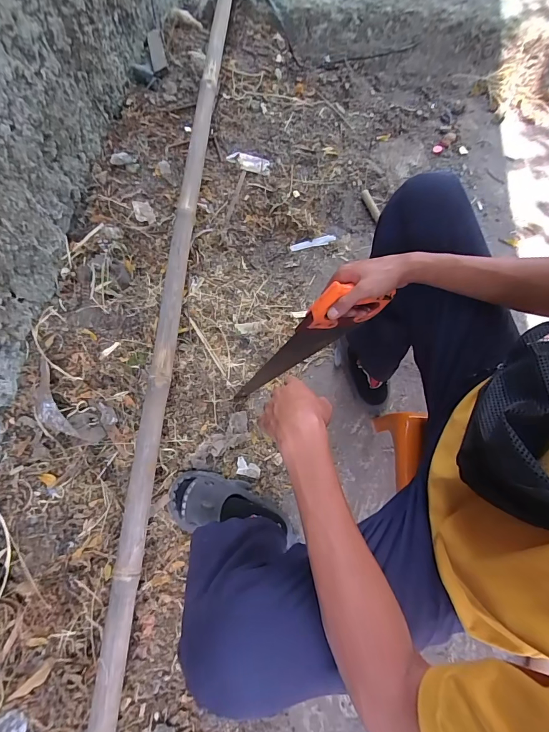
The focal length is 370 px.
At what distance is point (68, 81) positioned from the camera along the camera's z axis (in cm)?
89.0

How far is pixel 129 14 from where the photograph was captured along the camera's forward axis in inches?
45.57

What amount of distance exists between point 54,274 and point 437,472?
96.9 cm

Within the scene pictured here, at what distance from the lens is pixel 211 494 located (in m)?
0.819

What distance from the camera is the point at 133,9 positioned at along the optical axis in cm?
117.6

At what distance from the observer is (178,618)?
0.784 meters

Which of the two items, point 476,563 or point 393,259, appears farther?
point 393,259

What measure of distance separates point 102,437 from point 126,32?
49.71 inches

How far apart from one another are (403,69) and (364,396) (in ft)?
4.242

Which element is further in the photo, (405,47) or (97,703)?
(405,47)

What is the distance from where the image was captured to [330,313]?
1.858 ft

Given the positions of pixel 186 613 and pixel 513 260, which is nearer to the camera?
pixel 186 613

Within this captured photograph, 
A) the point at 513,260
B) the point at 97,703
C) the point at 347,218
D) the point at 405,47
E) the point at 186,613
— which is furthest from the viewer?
the point at 405,47

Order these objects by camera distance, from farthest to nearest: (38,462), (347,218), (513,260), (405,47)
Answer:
(405,47) → (347,218) → (38,462) → (513,260)

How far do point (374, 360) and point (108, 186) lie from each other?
87.9 cm

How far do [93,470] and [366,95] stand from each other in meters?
1.551

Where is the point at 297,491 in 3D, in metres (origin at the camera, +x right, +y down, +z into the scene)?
(0.024, 0.131, 0.382)

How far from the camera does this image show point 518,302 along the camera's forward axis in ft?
1.690

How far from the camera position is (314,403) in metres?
0.434

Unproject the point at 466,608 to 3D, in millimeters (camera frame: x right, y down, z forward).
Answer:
(242, 306, 460)

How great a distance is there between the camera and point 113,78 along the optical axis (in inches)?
42.75

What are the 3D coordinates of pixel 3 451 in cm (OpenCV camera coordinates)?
(-60.5, 19.0, 81.5)

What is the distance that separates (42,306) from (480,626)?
3.419ft
